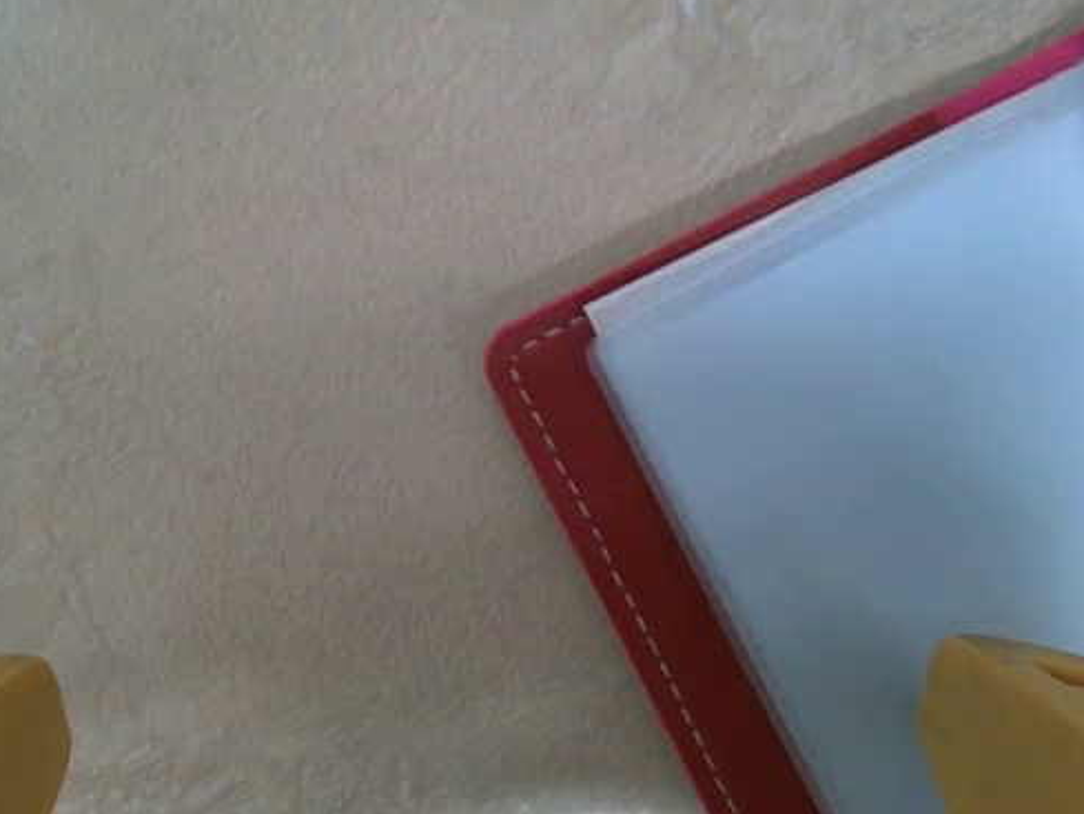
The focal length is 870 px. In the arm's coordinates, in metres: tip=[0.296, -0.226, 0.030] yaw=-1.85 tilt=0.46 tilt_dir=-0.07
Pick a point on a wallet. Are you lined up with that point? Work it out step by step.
Wallet: pixel (927, 509)
Going straight down, the gripper lands at: (493, 640)
Offset right in the picture ≈ 0.051 m
Offset up in the picture ≈ 0.019 m
Picture right, in the arm's axes = (cos(yaw), sin(yaw)) = (cos(-1.85), sin(-1.85)) = (-0.276, -0.961)
Picture up, in the arm's axes = (-sin(yaw), cos(yaw)) = (0.961, -0.276)
Move = offset right * picture right + offset up * picture up = 0.051 * (-0.276, -0.961) + 0.019 * (0.961, -0.276) = (0.004, -0.054) m
Goal = tip + move = (0.296, -0.226) + (0.004, -0.054) = (0.300, -0.280) m
Distance to move = sqrt(0.004^2 + (-0.054)^2) = 0.054 m
Lined up (within 0.02 m)? 0.054 >= 0.02, so no
